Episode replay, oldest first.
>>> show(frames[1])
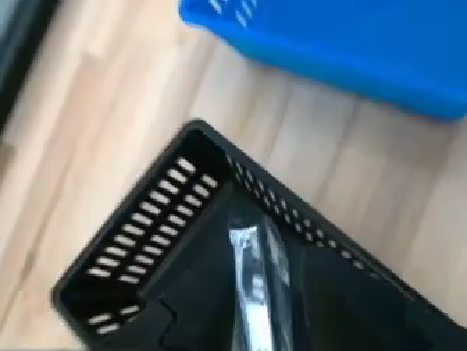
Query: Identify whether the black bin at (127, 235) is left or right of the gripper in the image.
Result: Left
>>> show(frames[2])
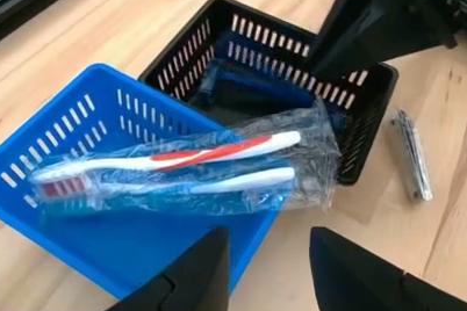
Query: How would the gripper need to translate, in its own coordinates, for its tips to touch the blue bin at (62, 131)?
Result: Left 123 millimetres; up 3 millimetres; forward 139 millimetres
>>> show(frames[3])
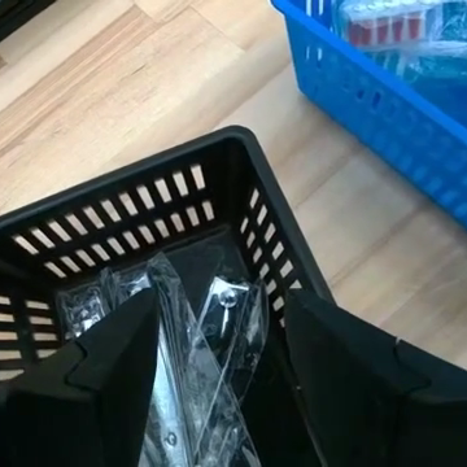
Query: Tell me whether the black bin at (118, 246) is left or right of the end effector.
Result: Left
